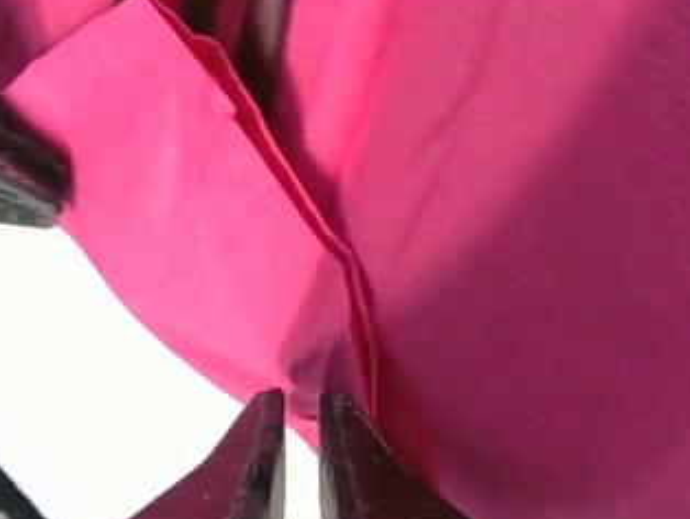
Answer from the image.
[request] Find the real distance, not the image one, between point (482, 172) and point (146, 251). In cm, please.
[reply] 7.4 cm
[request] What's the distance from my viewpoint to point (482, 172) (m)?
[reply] 0.109 m
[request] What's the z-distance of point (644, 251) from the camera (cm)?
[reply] 9.9 cm
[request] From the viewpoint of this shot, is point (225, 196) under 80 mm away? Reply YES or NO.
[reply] NO
